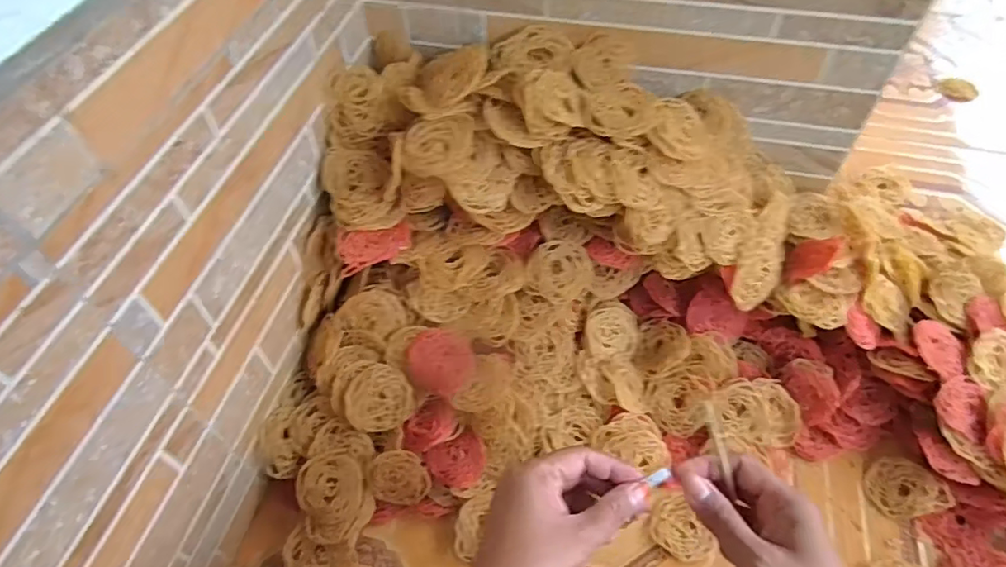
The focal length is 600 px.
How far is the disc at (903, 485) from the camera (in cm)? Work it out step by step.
Edges: (873, 461), (951, 507)
Physical size ≈ 8.7 cm
Apparent size = √((951 − 873)² + (507 − 461)²) = 91 px
Distance from the camera = focal length × physical size ÷ apparent size = 600 × 8.7 ÷ 91 = 57.4 cm
